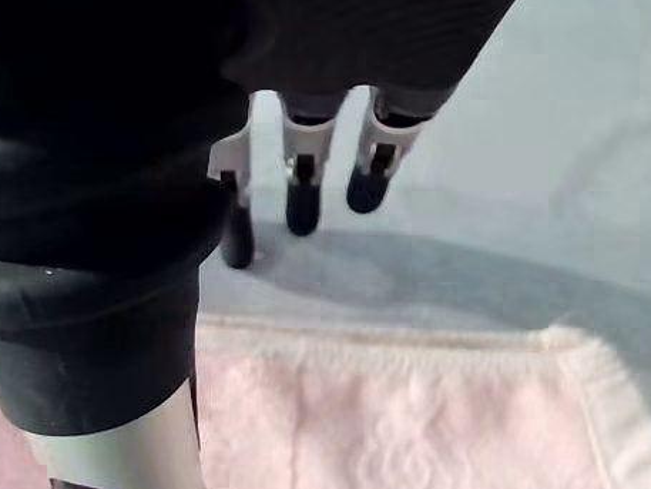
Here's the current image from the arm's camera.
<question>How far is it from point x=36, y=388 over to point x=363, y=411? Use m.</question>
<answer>0.138m.</answer>
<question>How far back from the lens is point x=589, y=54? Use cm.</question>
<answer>19.6cm.</answer>
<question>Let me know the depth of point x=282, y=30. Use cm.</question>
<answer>6.6cm.</answer>
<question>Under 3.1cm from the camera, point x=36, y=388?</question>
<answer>No.</answer>
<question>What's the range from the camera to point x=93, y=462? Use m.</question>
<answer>0.061m.</answer>
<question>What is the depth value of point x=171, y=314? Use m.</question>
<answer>0.060m.</answer>
